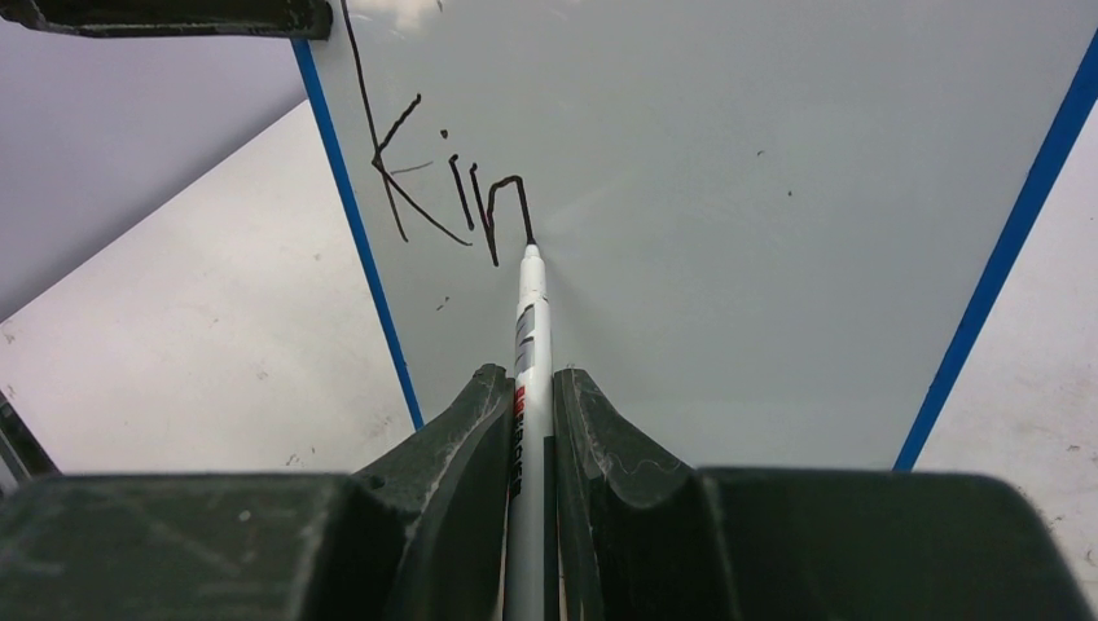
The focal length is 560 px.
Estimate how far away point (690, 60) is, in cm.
14.7
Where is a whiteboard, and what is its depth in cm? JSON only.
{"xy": [784, 164], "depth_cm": 15.4}
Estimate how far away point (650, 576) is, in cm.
4.3
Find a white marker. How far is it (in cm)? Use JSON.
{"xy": [531, 510], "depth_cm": 10.1}
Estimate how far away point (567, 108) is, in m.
0.164
